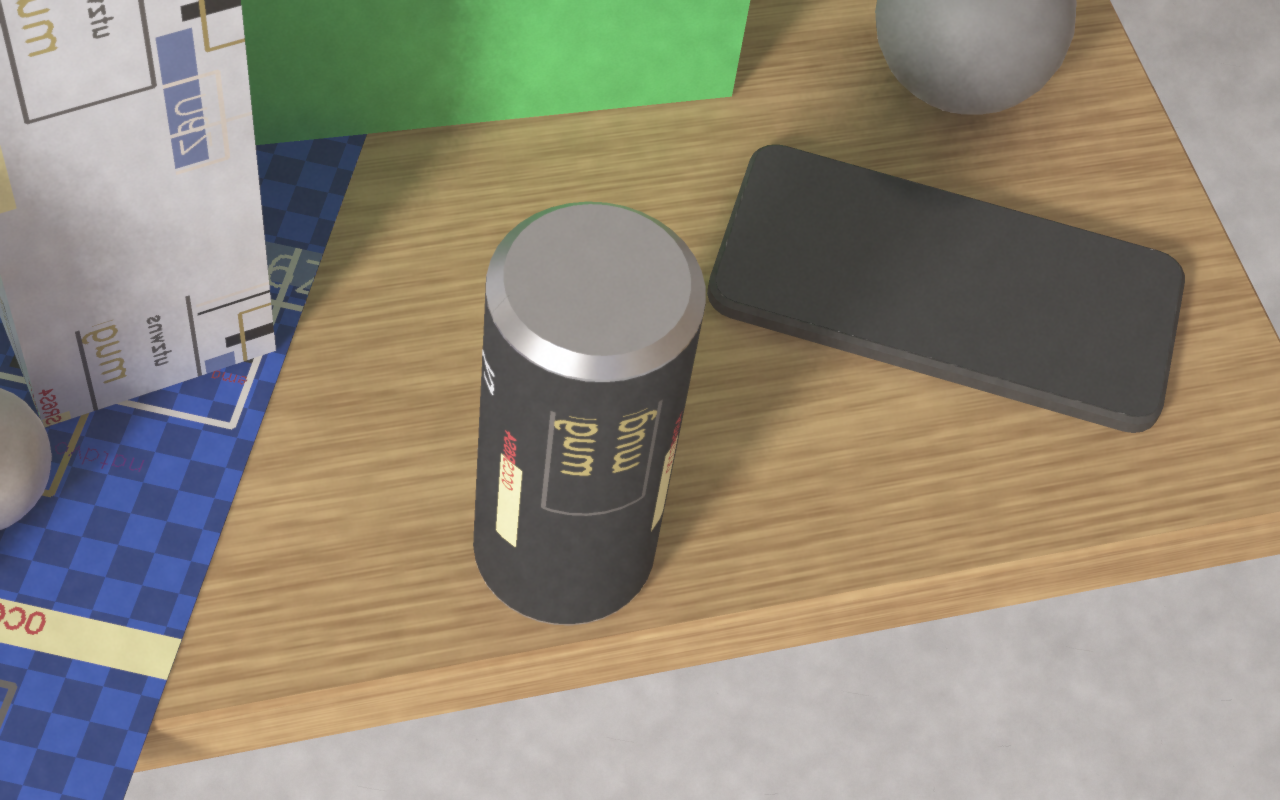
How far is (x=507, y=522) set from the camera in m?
0.55

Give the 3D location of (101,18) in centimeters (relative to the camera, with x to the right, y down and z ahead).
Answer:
(-12.8, -9.0, 48.5)

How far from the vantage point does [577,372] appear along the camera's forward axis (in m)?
0.48

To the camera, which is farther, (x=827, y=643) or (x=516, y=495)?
(x=827, y=643)

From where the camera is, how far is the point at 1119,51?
0.73 meters

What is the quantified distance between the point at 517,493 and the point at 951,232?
0.21 metres

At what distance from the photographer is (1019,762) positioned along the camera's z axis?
1.53 m

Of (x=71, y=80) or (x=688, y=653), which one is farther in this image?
(x=688, y=653)

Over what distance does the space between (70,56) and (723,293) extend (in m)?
0.23

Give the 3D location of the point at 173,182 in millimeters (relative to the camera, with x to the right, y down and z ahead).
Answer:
(-124, -58, 543)

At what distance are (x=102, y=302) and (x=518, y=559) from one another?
5.39 inches

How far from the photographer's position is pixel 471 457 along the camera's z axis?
2.015 ft

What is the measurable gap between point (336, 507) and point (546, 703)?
3.092 feet

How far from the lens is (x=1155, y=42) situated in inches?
77.06

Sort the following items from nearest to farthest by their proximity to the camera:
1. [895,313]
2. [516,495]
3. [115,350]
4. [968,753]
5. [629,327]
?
[629,327], [516,495], [115,350], [895,313], [968,753]

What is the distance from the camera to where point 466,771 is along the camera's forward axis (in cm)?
148.8

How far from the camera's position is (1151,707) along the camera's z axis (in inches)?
61.70

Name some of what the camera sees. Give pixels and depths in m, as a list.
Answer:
- can [581,406]: 0.487 m
